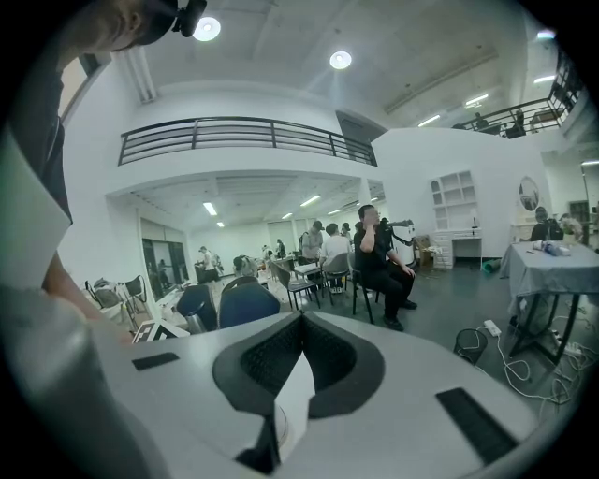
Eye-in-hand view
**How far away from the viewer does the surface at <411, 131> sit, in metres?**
2.78

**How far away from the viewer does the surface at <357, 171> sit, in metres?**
3.64

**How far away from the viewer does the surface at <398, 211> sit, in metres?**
3.75

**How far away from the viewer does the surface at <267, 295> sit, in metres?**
1.07

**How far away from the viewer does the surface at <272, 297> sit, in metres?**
1.07

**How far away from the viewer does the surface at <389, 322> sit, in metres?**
1.34

